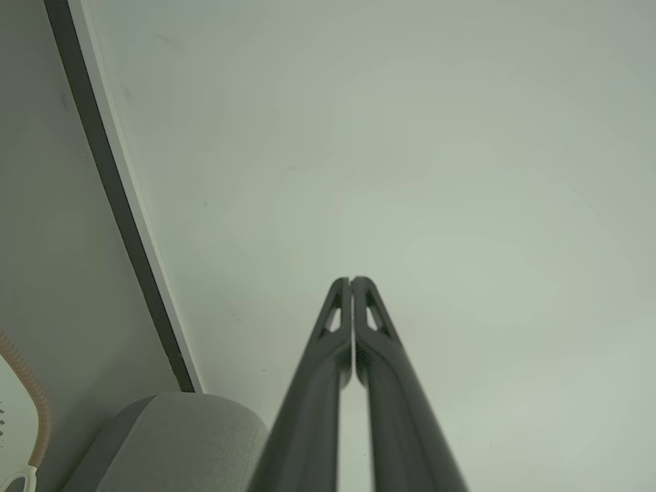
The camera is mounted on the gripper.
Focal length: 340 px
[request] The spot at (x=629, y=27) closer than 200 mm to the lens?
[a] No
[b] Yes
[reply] a
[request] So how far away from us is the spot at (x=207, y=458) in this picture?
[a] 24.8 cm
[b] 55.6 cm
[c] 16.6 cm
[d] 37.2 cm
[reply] b
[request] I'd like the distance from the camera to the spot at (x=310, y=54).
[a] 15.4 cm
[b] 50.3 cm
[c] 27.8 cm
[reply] b
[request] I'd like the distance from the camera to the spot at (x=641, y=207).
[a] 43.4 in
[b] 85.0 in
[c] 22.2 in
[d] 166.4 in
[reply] c
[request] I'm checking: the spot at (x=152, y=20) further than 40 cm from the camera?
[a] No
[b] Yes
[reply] b
